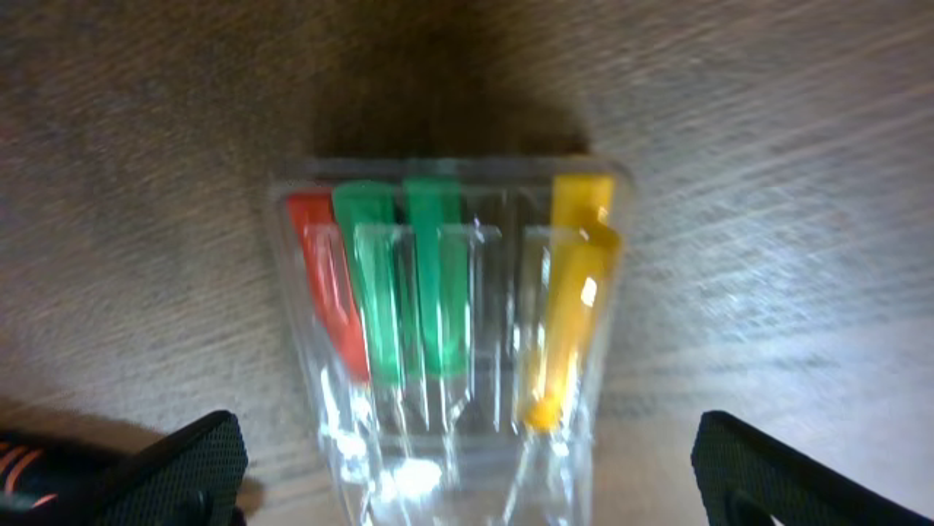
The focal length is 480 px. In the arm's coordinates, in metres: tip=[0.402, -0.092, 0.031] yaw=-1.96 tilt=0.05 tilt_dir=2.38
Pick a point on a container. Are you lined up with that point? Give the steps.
Container: pixel (448, 256)
Going straight down, the gripper lands at: (465, 337)
Gap right in the picture ≈ -0.004 m
Gap up in the picture ≈ 0.025 m
Picture right, in the arm's axes = (cos(yaw), sin(yaw)) = (cos(-1.96), sin(-1.96)) = (-0.379, -0.925)
Picture up, in the arm's axes = (-sin(yaw), cos(yaw)) = (0.925, -0.379)
Move = gap right × picture right + gap up × picture up = -0.004 × (-0.379, -0.925) + 0.025 × (0.925, -0.379) = (0.025, -0.006) m
New position = tip + move = (0.402, -0.092) + (0.025, -0.006) = (0.427, -0.098) m
Distance to move = √(0.025² + (-0.006)²) = 0.026 m
Lined up (within 0.02 m)? 0.026 ≥ 0.02, so no
